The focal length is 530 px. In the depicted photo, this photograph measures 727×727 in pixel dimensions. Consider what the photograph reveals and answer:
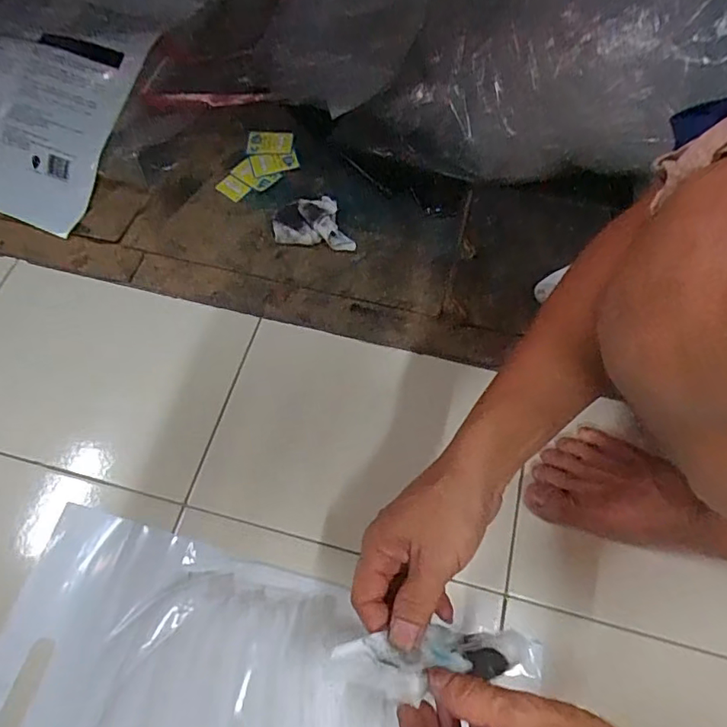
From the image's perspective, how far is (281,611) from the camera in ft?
1.51

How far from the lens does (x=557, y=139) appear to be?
57.5 centimetres

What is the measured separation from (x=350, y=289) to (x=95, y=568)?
14.59 inches

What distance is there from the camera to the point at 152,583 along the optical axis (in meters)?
0.47

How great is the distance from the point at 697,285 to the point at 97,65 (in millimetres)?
781

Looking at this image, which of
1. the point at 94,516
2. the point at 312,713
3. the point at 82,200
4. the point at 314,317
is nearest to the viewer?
the point at 312,713

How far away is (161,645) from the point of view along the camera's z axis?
449 mm

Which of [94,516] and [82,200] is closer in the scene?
[94,516]

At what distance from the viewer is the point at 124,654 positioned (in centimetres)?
44.8

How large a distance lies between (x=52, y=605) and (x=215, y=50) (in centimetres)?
69.5

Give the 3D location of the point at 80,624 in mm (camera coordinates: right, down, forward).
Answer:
(-244, 225, 460)

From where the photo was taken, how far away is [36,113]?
2.246ft

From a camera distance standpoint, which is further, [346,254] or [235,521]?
[346,254]

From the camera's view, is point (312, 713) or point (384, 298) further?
point (384, 298)

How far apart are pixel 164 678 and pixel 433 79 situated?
68.6 centimetres

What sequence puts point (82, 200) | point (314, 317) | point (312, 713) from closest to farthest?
point (312, 713) → point (314, 317) → point (82, 200)

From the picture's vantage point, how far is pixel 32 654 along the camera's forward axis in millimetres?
452

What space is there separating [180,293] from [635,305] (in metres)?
0.52

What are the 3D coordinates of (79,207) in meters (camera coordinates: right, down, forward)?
(-0.346, -0.190, 0.651)

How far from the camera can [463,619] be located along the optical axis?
45.2cm

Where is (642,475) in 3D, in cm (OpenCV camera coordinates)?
(24.2, 9.7, 46.3)

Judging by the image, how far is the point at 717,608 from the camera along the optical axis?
46.0 cm

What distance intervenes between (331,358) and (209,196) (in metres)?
0.26
